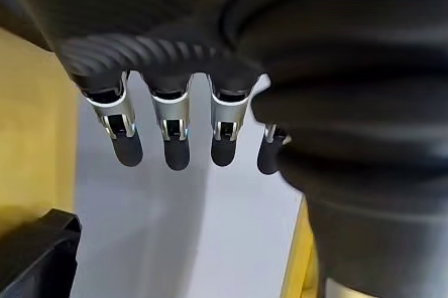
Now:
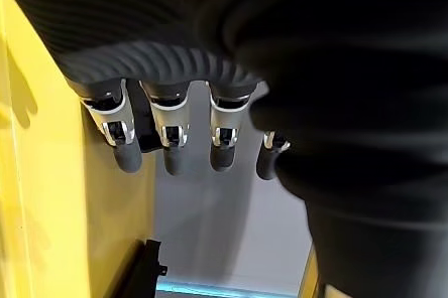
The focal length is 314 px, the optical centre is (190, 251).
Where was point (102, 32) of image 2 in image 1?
on the gripper
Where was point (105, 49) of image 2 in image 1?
on the gripper
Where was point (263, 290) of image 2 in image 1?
out of view
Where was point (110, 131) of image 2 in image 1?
on the gripper
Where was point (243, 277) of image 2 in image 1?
out of view
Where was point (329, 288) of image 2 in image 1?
on the gripper
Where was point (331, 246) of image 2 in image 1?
on the gripper
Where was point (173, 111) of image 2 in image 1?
moved
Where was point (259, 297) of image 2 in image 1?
out of view
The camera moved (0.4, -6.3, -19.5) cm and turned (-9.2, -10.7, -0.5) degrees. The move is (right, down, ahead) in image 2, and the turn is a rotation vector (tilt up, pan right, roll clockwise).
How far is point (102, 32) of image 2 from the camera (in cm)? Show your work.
Same point in image 1: it moves with the camera, so can't triangulate
Depth: about 7.5 cm
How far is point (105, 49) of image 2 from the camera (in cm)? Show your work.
Same point in image 1: it moves with the camera, so can't triangulate
Depth: about 8.1 cm
